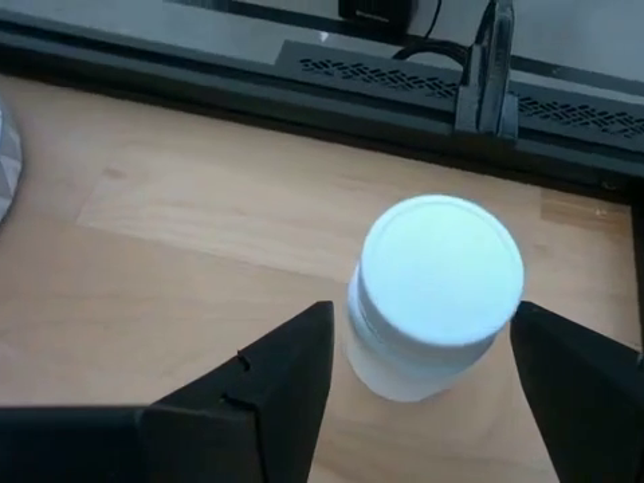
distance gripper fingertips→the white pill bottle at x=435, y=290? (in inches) 0.7 in
